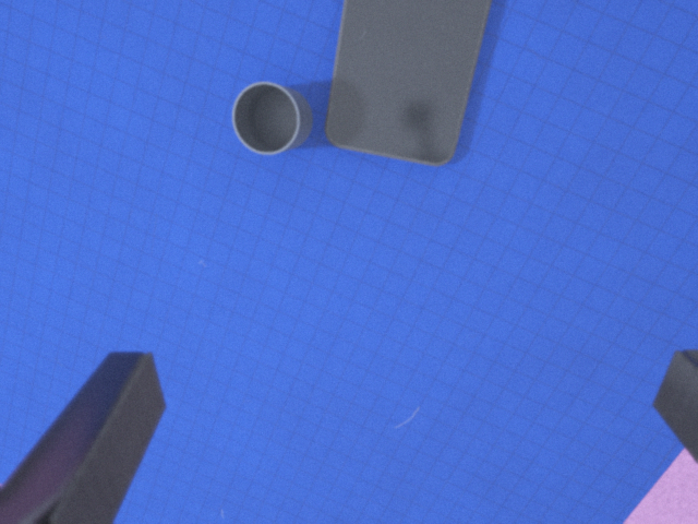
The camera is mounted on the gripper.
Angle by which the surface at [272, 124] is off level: 0°
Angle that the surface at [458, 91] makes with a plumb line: 90°
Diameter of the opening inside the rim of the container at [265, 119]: 3.4 cm
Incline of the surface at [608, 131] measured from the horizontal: 0°
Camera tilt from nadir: 19°
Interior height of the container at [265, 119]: 3.1 cm
